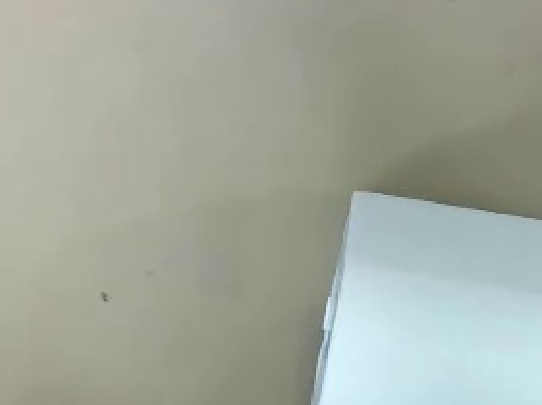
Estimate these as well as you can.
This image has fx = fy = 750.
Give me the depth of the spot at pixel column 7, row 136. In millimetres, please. About 162 mm.
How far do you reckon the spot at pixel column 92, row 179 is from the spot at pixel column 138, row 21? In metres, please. About 0.036 m.
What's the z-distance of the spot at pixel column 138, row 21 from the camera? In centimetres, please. About 15.1 cm.
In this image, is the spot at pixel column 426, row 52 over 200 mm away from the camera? No.
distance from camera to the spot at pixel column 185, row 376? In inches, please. About 6.9 in.
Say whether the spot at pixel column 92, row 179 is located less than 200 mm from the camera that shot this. Yes.
